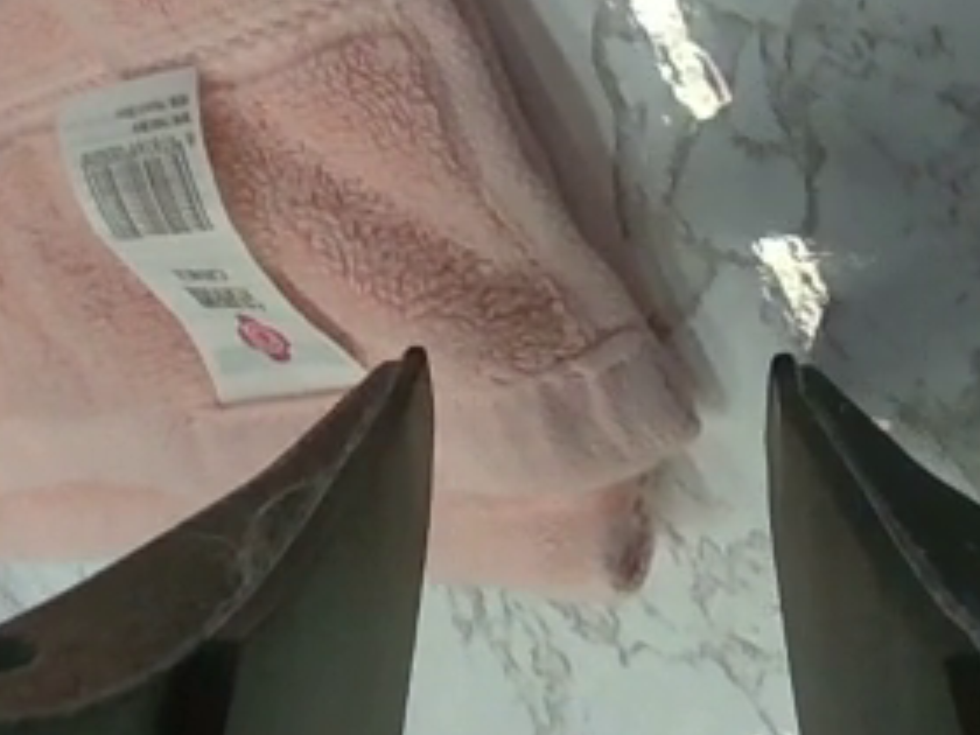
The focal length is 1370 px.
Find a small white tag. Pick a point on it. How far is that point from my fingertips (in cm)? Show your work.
Where the fingertips would meet: pixel (595, 387), depth ≈ 14.9 cm
Small white tag: pixel (134, 141), depth ≈ 18.1 cm
Ahead = object depth - fingertip depth = 18.1 - 14.9 = 3.2 cm
Right of the fingertips ≈ -6.2 cm
Down from the fingertips ≈ -2.8 cm
Straight-line distance = sqrt(ahead^2 + right^2 + down^2) = sqrt(3.2^2 + (-6.2)^2 + (-2.8)^2) = 7.5 cm
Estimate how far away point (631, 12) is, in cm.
14.4
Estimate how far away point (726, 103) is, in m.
0.14
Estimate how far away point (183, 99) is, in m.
0.17
